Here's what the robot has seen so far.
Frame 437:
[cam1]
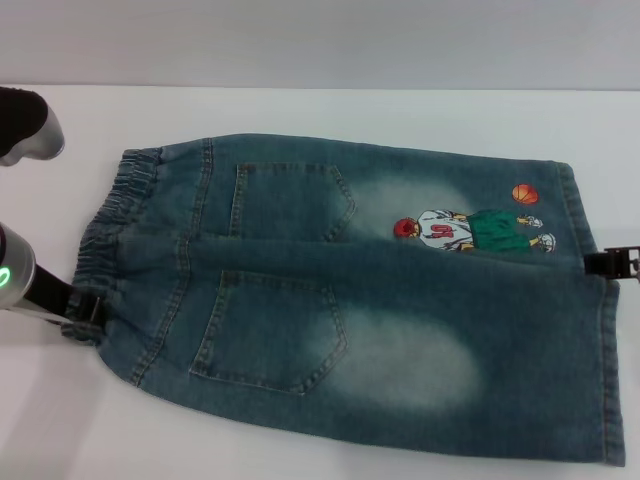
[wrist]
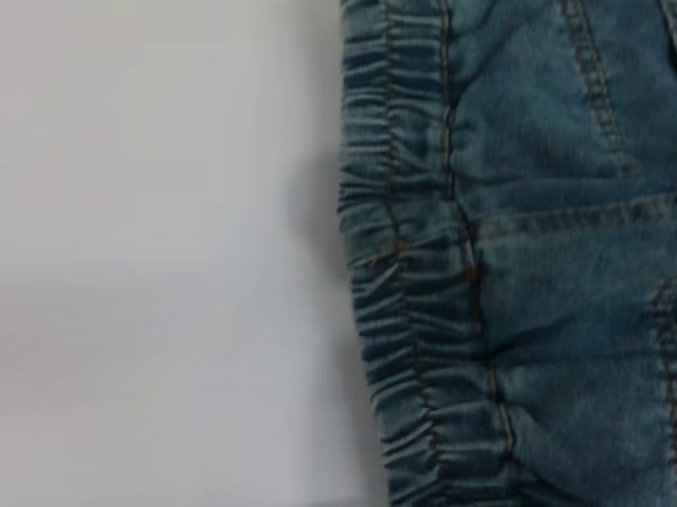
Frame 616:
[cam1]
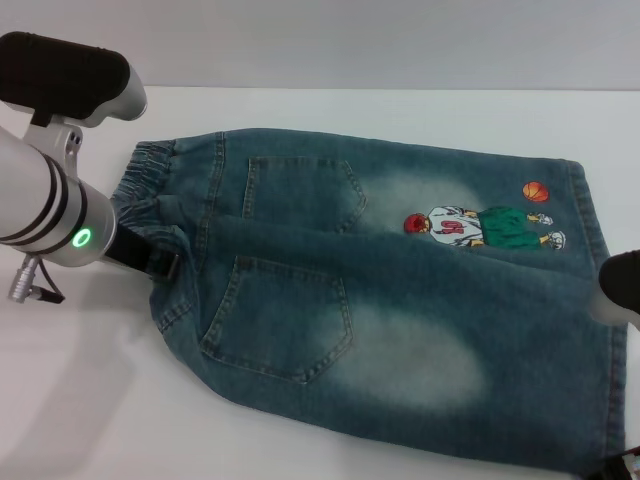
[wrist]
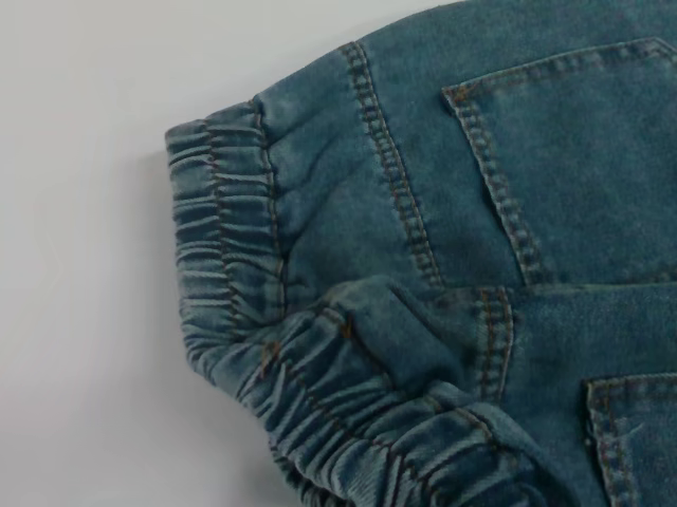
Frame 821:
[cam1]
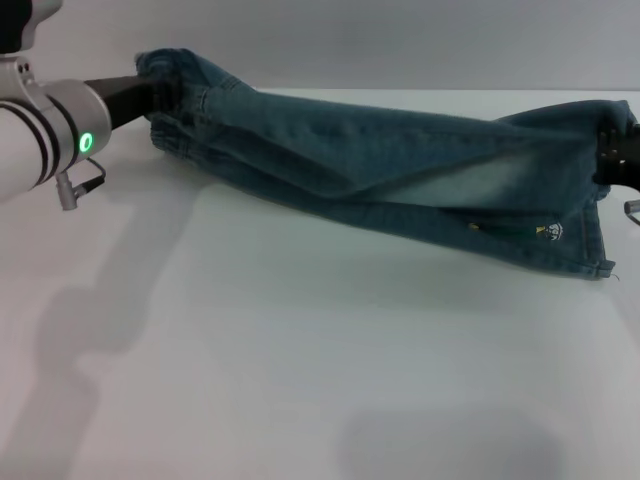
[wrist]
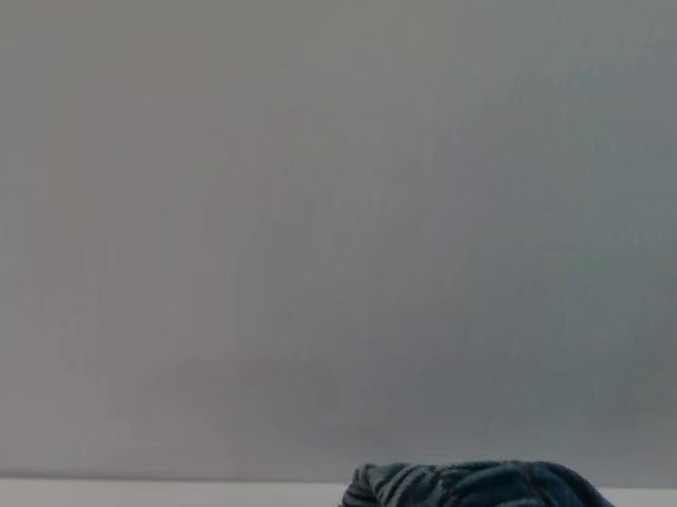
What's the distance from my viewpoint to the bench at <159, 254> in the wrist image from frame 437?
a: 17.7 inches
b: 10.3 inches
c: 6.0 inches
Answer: b
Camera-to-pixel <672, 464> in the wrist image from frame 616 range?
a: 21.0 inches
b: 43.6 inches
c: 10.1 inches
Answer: c
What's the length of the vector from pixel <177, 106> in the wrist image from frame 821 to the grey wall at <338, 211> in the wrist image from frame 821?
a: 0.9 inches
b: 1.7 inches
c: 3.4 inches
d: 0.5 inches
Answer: c
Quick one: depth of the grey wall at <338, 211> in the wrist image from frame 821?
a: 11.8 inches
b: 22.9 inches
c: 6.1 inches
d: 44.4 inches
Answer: a
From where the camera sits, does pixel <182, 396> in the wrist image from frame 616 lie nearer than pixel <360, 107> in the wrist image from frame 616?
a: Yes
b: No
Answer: a
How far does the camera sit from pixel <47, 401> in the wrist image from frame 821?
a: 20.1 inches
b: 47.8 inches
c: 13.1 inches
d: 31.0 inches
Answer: c
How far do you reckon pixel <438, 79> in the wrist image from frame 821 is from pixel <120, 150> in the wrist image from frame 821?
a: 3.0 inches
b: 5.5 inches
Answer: b
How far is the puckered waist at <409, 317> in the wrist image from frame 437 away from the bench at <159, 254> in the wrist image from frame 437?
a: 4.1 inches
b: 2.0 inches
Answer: a
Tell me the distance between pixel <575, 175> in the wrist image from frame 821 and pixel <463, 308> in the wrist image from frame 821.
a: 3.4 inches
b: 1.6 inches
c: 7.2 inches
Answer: a
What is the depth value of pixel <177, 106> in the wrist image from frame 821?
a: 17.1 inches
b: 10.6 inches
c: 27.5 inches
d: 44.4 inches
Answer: b
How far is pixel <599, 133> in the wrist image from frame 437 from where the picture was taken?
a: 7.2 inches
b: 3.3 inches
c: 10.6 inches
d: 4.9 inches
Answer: c
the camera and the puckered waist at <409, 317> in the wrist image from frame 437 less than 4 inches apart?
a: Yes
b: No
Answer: b
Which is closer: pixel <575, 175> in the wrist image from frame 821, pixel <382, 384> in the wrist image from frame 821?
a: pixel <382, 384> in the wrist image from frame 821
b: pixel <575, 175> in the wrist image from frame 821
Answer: b
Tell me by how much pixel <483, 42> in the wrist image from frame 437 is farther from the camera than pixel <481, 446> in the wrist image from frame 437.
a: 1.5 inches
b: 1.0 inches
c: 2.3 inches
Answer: c
